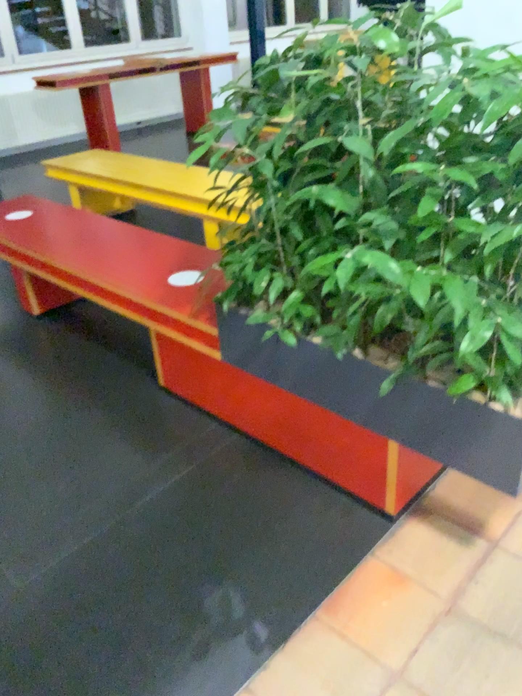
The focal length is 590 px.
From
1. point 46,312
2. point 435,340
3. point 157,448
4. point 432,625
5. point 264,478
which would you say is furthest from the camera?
point 46,312

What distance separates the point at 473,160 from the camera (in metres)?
1.17

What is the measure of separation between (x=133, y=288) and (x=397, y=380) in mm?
1229

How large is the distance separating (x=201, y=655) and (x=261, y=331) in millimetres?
867

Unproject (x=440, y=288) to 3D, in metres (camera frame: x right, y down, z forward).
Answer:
(0.37, -0.11, 1.19)

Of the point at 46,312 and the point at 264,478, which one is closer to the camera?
the point at 264,478

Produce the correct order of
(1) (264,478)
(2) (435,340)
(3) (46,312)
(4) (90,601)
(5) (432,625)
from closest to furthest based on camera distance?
1. (2) (435,340)
2. (5) (432,625)
3. (4) (90,601)
4. (1) (264,478)
5. (3) (46,312)

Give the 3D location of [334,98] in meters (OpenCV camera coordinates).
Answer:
(0.18, -0.59, 1.43)

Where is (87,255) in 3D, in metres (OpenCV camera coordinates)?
(-0.77, -0.38, 2.62)

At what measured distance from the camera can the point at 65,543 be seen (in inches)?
68.2

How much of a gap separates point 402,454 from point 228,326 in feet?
2.18

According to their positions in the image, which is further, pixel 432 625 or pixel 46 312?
pixel 46 312

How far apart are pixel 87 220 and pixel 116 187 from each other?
2.76ft

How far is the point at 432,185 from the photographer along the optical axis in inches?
49.2

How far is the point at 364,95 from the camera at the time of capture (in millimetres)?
1378

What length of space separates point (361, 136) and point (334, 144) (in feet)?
0.36

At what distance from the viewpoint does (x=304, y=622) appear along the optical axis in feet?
4.80

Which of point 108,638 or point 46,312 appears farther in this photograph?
point 46,312

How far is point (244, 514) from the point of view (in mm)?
1801

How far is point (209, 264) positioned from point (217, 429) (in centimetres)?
66

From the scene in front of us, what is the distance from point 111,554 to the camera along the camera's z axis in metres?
1.69

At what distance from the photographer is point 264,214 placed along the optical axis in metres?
1.63

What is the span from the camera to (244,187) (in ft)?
5.72
